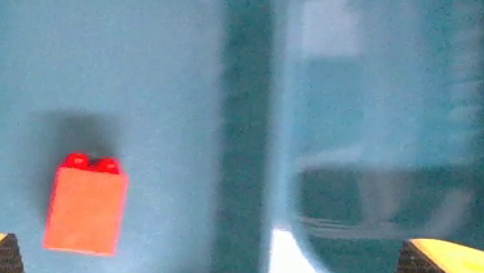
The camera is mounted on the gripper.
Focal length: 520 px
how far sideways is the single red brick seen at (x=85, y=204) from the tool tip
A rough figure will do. left by 6 cm
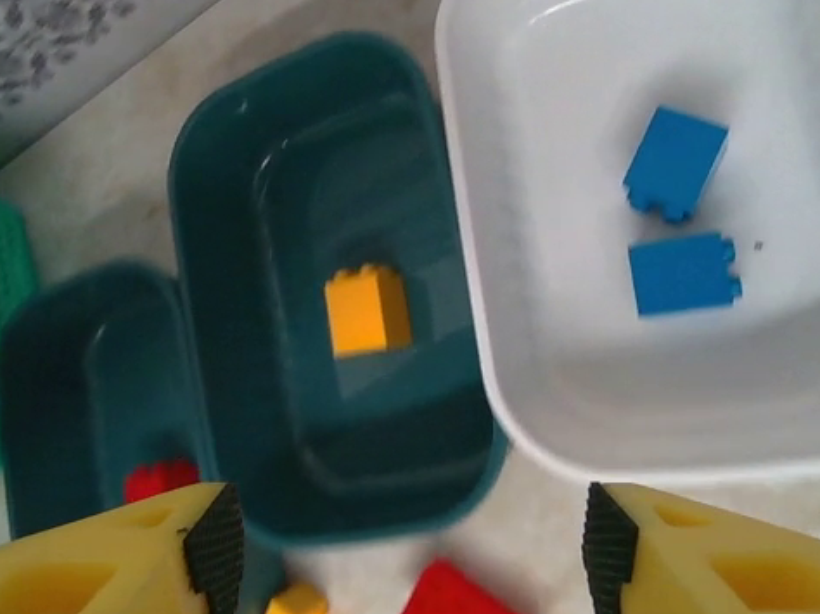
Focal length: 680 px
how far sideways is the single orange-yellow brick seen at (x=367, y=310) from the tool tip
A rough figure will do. left by 2 cm
